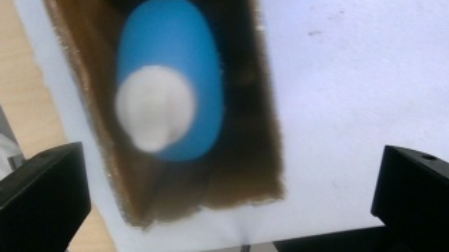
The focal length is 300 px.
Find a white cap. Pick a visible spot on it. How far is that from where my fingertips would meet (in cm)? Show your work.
Where the fingertips would meet: at (226, 164), depth ≈ 11.4 cm
White cap: at (155, 98), depth ≈ 12.0 cm
Ahead = object depth - fingertip depth = 12.0 - 11.4 = 0.6 cm
Right of the fingertips ≈ -2.7 cm
Down from the fingertips ≈ -2.5 cm
Straight-line distance = √(ahead² + right² + down²) = √(0.6² + (-2.7)² + (-2.5)²) = 3.7 cm
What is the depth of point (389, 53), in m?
0.282
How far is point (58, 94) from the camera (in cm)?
33.9
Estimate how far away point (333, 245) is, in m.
0.483
